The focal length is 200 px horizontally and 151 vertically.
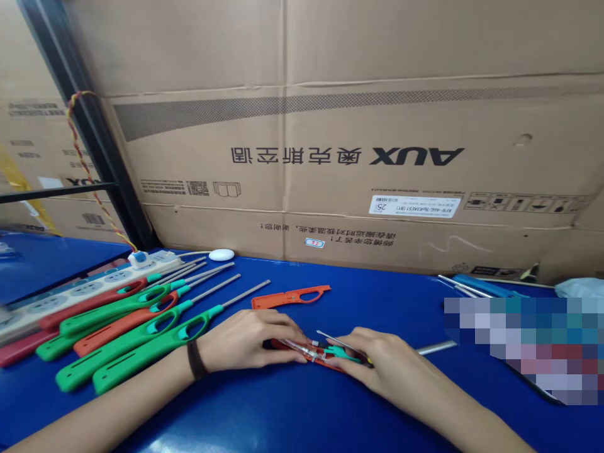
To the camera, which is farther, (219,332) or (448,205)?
(448,205)

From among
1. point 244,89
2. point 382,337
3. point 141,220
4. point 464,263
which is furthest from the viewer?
point 141,220

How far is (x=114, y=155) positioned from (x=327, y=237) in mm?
507

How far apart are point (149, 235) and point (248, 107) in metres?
0.474

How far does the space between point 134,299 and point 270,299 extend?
22.2 cm

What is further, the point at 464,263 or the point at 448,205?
the point at 464,263

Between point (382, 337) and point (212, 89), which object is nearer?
point (382, 337)

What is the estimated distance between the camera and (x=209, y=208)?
45.1 centimetres

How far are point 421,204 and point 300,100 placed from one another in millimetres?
307

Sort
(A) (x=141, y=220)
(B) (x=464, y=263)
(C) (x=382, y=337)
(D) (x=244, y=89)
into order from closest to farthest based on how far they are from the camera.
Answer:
1. (C) (x=382, y=337)
2. (D) (x=244, y=89)
3. (B) (x=464, y=263)
4. (A) (x=141, y=220)

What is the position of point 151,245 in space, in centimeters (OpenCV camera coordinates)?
(-41.1, 7.0, 53.2)

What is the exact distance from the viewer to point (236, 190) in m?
0.414

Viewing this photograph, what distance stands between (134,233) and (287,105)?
1.701 feet

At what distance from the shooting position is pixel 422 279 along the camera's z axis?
45.6cm

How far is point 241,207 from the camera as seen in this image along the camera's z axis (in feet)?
1.423

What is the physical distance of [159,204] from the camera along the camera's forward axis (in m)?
0.471

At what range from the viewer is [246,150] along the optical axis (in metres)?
0.365

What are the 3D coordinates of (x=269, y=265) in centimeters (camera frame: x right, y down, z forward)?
(-7.9, 12.4, 48.5)

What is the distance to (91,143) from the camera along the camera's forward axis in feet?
1.264

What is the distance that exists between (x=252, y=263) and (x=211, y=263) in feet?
0.335

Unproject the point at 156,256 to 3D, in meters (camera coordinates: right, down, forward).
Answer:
(-0.333, 0.092, 0.447)

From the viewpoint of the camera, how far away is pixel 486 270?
45.7 cm

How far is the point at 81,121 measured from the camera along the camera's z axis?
36.3 centimetres
